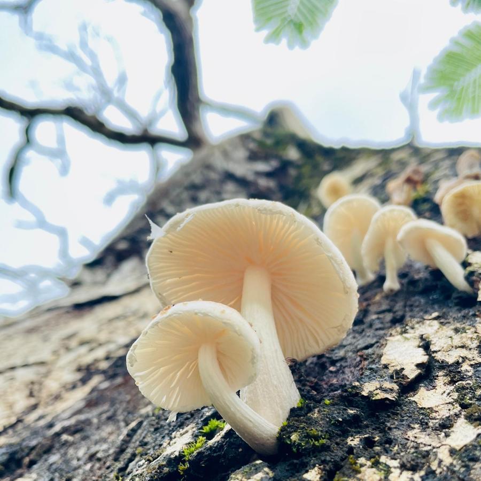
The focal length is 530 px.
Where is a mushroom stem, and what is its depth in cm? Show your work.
Position in the image: (272, 358)
Opposite edges: (251, 265), (277, 425)
Size in pixels = √((277 − 251)² + (425 − 265)²) = 162 px
Actual size ≈ 4.6 cm
Depth = focal length × actual size / size in pixels = 530 × 4.6 / 162 = 15.0 cm
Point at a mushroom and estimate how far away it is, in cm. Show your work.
Position in the image: (259, 284)
Opposite edges: (187, 210), (323, 349)
Size in pixels = √((323 − 187)² + (349 − 210)²) = 194 px
Actual size ≈ 6.2 cm
Depth = focal length × actual size / size in pixels = 530 × 6.2 / 194 = 16.9 cm
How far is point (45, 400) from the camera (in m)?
0.21
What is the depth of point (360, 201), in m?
0.22
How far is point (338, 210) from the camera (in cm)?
22.2
